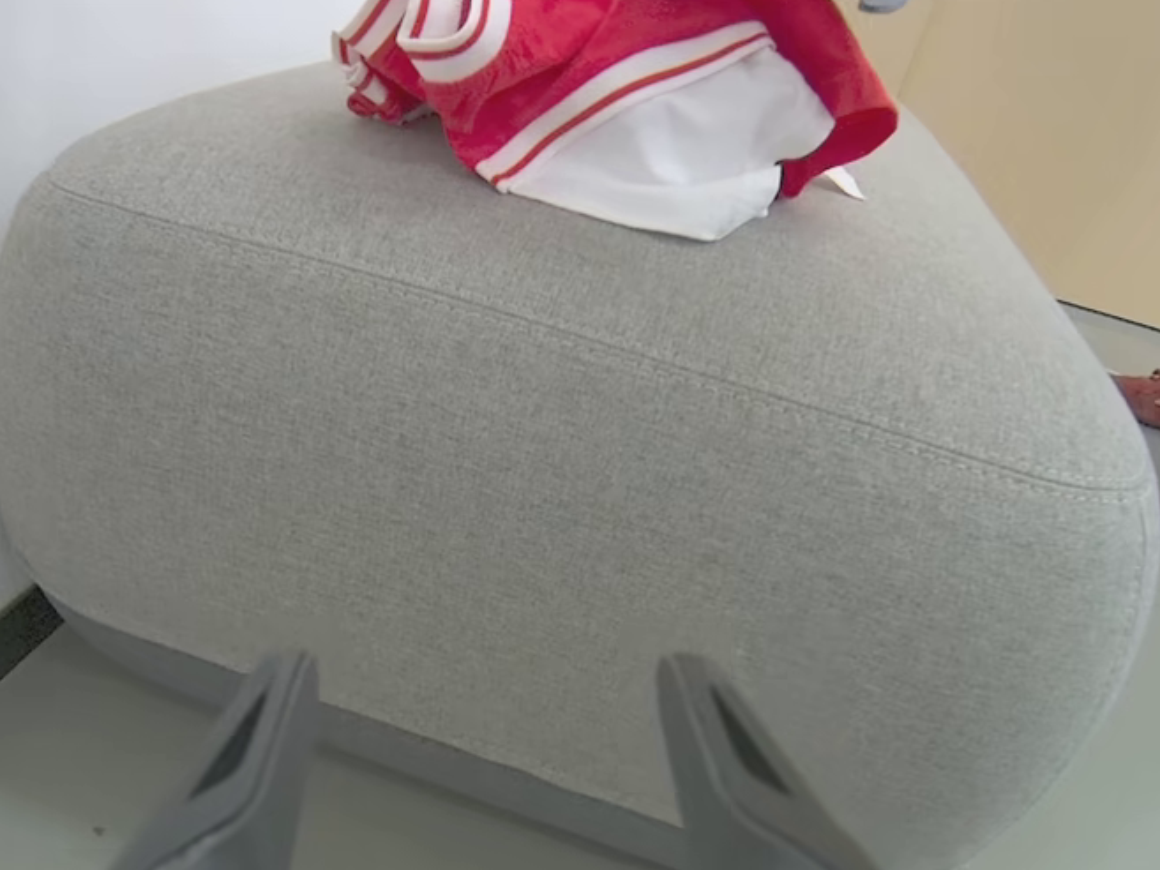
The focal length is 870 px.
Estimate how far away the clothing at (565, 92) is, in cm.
38.2
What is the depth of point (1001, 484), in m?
0.33
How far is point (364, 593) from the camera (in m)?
0.41
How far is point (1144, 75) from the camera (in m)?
1.51
